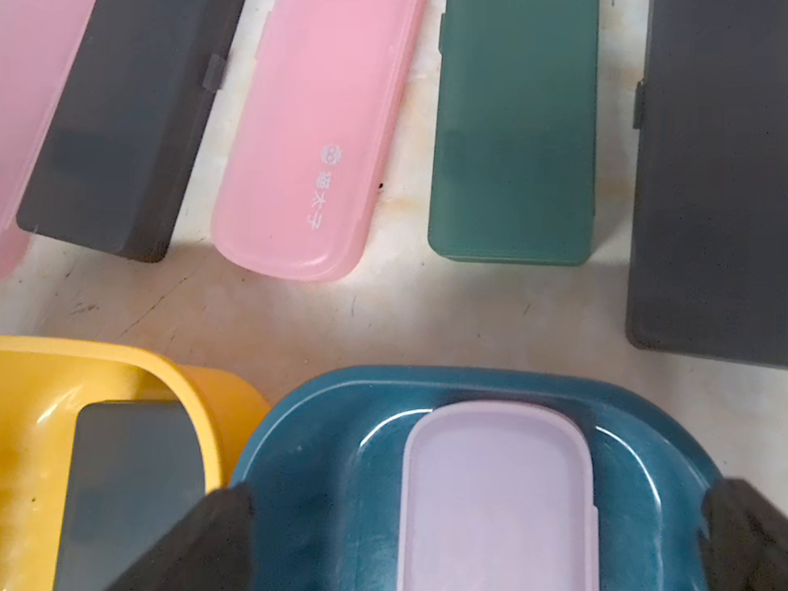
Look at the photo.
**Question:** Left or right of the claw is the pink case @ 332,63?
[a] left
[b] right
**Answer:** [a] left

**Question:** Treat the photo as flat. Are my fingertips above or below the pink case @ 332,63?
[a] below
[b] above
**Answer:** [a] below

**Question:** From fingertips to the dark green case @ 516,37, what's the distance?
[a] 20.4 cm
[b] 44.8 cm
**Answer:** [a] 20.4 cm

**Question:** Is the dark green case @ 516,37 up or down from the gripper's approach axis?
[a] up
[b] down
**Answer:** [a] up

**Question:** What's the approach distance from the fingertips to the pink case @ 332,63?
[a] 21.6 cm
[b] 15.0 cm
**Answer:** [a] 21.6 cm

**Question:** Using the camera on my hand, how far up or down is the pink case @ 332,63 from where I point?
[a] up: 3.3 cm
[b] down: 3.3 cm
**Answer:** [a] up: 3.3 cm

